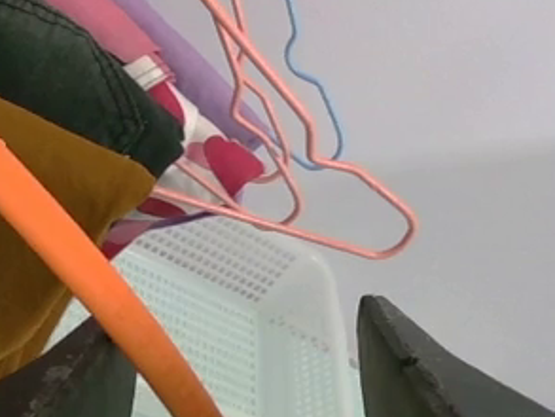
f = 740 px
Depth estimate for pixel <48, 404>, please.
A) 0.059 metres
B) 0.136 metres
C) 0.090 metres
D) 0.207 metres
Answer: C
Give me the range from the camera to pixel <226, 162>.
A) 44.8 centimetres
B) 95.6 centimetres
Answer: A
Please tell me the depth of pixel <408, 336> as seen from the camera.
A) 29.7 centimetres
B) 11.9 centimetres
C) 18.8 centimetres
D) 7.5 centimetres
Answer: B
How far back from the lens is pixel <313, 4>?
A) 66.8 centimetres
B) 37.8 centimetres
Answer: A
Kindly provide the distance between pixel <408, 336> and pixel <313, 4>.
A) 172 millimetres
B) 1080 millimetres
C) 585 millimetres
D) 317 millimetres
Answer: C
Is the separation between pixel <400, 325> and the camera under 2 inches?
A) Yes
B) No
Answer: B
